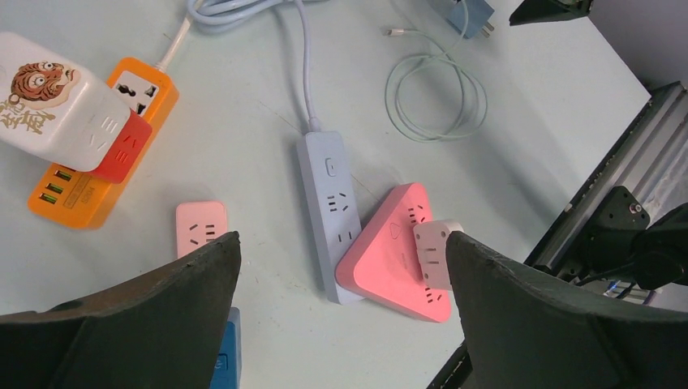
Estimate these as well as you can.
Prompt: What's the forward offset of the pink socket block at column 201, row 216 from the fingertips along the tool axis, in centimetres? Round it.
Response: 11 centimetres

Prompt: What's the forward offset of the white plug at column 431, row 231 from the fingertips along the tool axis, in centimetres? Round it.
Response: 11 centimetres

Prompt: The gripper must shift which way to line up with the white plug at column 431, row 231, left or right?
Response: Right

Prompt: Are my finger tips less than 8 centimetres off from the blue cube socket at column 228, row 364? Yes or no?
Response: No

